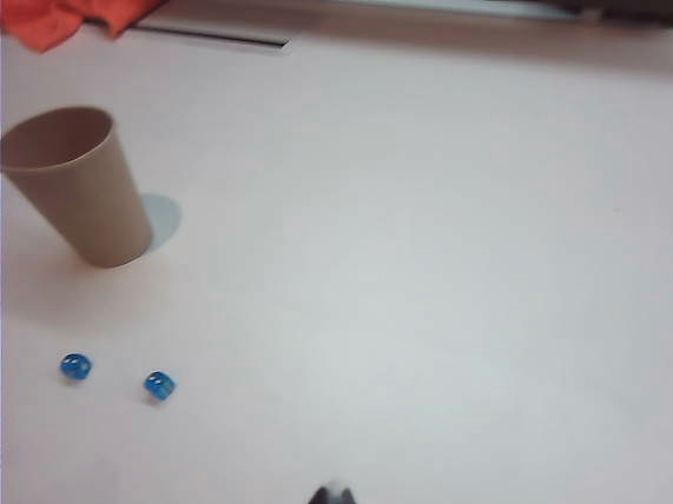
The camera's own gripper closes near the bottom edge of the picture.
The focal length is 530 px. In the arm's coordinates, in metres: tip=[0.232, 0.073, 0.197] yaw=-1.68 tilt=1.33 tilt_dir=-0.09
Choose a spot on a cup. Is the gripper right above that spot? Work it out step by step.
Cup: pixel (77, 186)
Where the gripper would land: below the image
Offset right in the image ≈ -0.189 m
Offset up in the image ≈ 0.226 m
Image right, in the arm's axes = (cos(yaw), sin(yaw)) = (cos(-1.68), sin(-1.68)) = (-0.109, -0.994)
Image up, in the arm's axes = (-sin(yaw), cos(yaw)) = (0.994, -0.109)
Move = offset right × image right + offset up × image up = -0.189 × (-0.109, -0.994) + 0.226 × (0.994, -0.109) = (0.245, 0.163) m
Target = tip + move = (0.232, 0.073) + (0.245, 0.163) = (0.477, 0.236) m
Distance to move = √(0.245² + 0.163²) = 0.294 m
Lined up (within 0.02 m)? 0.294 ≥ 0.02, so no
